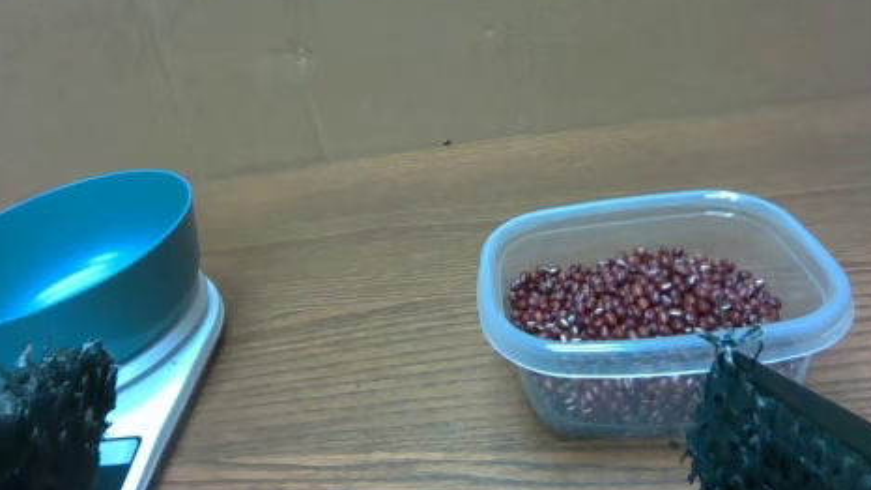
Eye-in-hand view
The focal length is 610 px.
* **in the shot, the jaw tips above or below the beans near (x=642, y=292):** below
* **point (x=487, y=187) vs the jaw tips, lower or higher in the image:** higher
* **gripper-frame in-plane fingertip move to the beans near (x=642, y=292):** 11.7 cm right, then 12.0 cm down
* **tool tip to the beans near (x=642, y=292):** 24.7 cm
